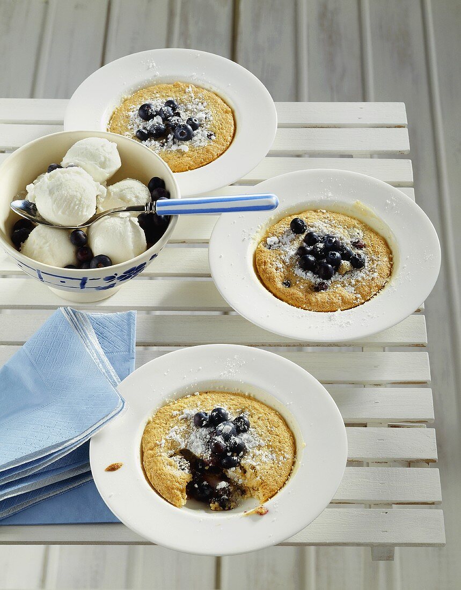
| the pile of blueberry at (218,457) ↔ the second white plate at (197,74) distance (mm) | 481 |
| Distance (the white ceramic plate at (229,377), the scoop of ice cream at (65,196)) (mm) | 220 |
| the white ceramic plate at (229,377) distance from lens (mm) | 877 |
